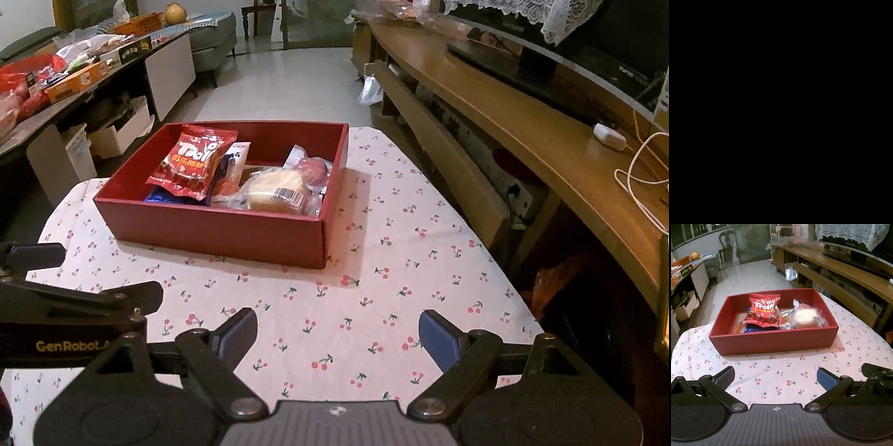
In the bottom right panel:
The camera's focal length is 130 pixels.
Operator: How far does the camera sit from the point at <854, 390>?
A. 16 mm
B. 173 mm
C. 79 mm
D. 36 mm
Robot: C.
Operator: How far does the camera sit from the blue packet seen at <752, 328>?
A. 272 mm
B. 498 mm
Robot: A.
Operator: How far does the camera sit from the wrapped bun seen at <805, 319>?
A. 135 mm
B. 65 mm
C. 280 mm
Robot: C.
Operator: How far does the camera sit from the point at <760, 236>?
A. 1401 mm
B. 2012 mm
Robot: B.
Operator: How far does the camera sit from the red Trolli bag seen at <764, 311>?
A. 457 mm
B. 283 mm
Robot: B.
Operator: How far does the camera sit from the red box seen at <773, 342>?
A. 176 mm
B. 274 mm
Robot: B.
